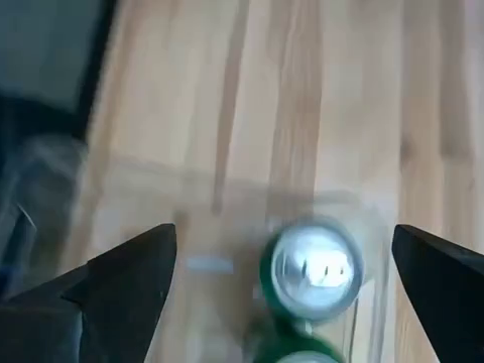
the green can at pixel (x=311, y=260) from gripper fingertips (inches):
3.2
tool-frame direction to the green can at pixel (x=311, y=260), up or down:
down
